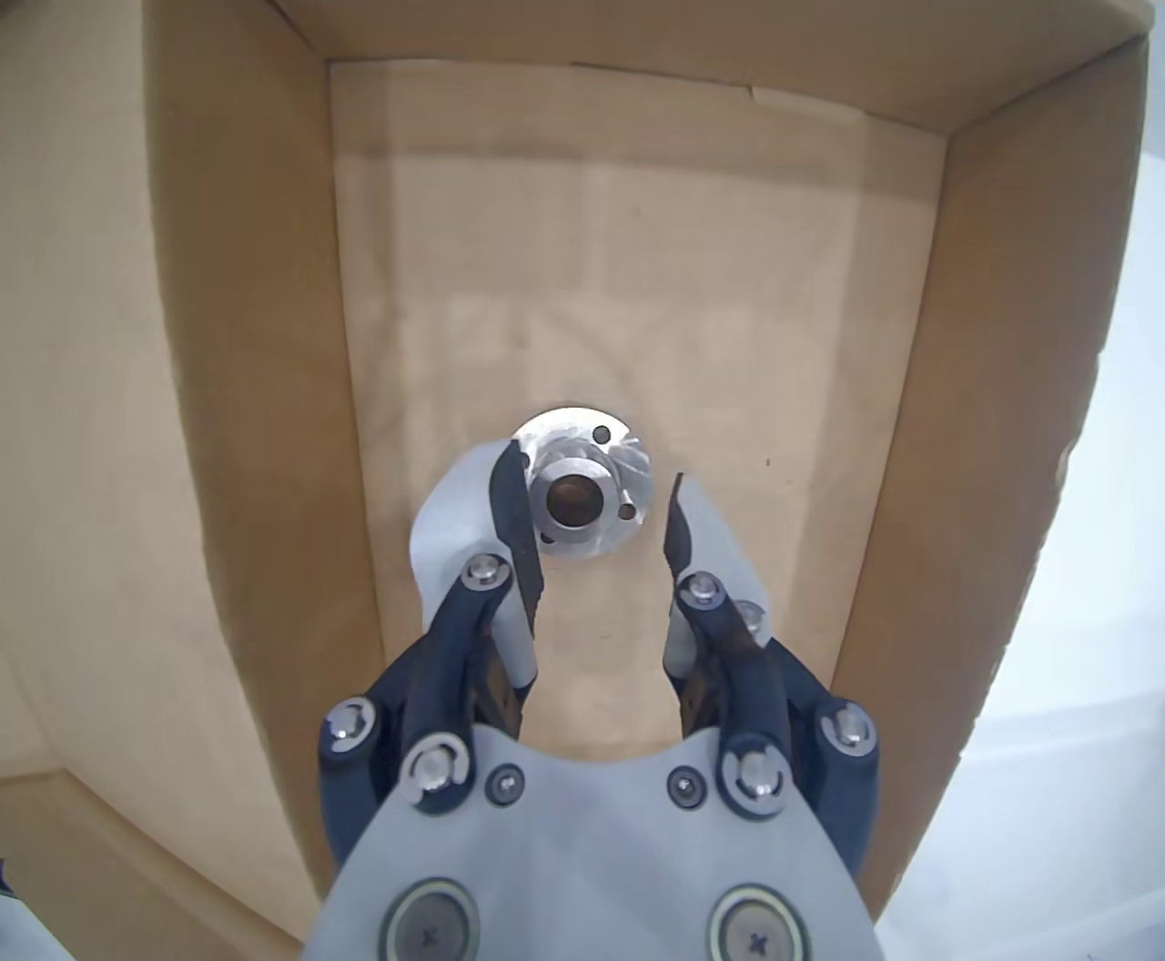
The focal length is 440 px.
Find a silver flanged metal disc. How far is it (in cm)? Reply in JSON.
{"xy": [629, 455], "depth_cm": 15.5}
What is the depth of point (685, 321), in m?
0.156
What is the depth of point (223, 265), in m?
0.092
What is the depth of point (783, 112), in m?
0.136
